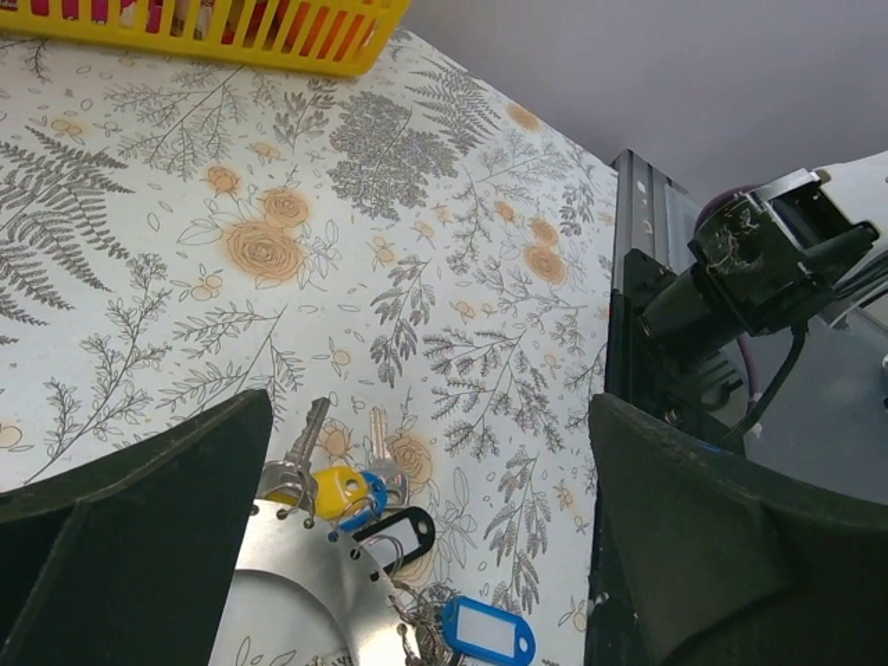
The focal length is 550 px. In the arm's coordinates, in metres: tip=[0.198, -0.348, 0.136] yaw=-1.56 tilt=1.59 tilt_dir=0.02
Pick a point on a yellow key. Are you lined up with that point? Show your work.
Yellow key: at (343, 489)
Spot straight below the gripper: (314, 531)
Error right in the picture ≈ 0.011 m
Error up in the picture ≈ 0.024 m
Picture right, in the arm's axes = (cos(yaw), sin(yaw)) = (cos(-1.56), sin(-1.56)) = (0.011, -1.000)
Picture up, in the arm's axes = (-sin(yaw), cos(yaw)) = (1.000, 0.011)
Move = error right × picture right + error up × picture up = 0.011 × (0.011, -1.000) + 0.024 × (1.000, 0.011) = (0.024, -0.011) m
New position = tip + move = (0.198, -0.348) + (0.024, -0.011) = (0.222, -0.359) m
Distance to move = √(0.024² + (-0.011)²) = 0.026 m
Lined up (within 0.02 m)? 0.026 ≥ 0.02, so no
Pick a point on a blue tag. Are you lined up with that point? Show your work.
Blue tag: at (482, 632)
Spot straight below the gripper: (314, 531)
Error right in the picture ≈ 0.084 m
Error up in the picture ≈ -0.025 m
Picture right, in the arm's axes = (cos(yaw), sin(yaw)) = (cos(-1.56), sin(-1.56)) = (0.011, -1.000)
Picture up, in the arm's axes = (-sin(yaw), cos(yaw)) = (1.000, 0.011)
Move = error right × picture right + error up × picture up = 0.084 × (0.011, -1.000) + (-0.025) × (1.000, 0.011) = (-0.024, -0.084) m
New position = tip + move = (0.198, -0.348) + (-0.024, -0.084) = (0.174, -0.432) m
Distance to move = √((-0.024)² + (-0.084)²) = 0.087 m
Lined up (within 0.02 m)? 0.087 ≥ 0.02, so no
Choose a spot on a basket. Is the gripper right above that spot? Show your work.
Basket: at (307, 35)
Spot straight below the gripper: (314, 531)
Error right in the picture ≈ -0.070 m
Error up in the picture ≈ 0.327 m
Picture right, in the arm's axes = (cos(yaw), sin(yaw)) = (cos(-1.56), sin(-1.56)) = (0.011, -1.000)
Picture up, in the arm's axes = (-sin(yaw), cos(yaw)) = (1.000, 0.011)
Move = error right × picture right + error up × picture up = -0.070 × (0.011, -1.000) + 0.327 × (1.000, 0.011) = (0.326, 0.074) m
New position = tip + move = (0.198, -0.348) + (0.326, 0.074) = (0.524, -0.274) m
Distance to move = √(0.326² + 0.074²) = 0.334 m
Lined up (within 0.02 m)? 0.334 ≥ 0.02, so no
